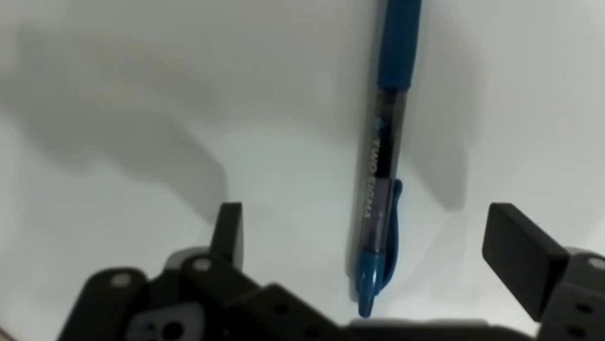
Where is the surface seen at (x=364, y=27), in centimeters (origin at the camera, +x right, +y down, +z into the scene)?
(2.1, -4.8, 15.6)

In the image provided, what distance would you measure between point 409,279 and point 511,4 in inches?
4.31

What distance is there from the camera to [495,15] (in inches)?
6.38

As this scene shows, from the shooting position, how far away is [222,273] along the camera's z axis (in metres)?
0.112

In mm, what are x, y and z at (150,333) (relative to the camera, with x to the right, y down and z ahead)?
(-37, 40, 110)

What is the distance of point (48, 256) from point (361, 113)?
126 millimetres

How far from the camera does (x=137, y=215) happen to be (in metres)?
0.164

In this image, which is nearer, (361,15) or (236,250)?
(236,250)

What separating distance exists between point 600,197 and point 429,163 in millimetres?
76

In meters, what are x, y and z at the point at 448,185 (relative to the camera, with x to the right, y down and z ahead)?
(0.056, 0.006, 0.179)

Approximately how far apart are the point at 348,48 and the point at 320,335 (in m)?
0.103

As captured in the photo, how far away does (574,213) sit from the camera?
0.632 feet

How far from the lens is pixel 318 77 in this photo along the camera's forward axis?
15.9 centimetres

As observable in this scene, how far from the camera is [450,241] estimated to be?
187mm

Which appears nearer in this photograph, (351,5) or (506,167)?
(351,5)

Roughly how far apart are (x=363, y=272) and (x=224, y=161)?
2.72 inches

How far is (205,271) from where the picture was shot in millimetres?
112

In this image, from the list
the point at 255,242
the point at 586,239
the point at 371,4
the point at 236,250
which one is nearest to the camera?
the point at 236,250

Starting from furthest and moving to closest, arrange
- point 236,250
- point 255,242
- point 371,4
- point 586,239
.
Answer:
point 586,239 > point 255,242 > point 371,4 > point 236,250

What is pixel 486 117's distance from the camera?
0.173 meters

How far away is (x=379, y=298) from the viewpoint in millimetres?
191

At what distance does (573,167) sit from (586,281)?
0.089m

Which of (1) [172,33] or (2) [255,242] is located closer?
(1) [172,33]
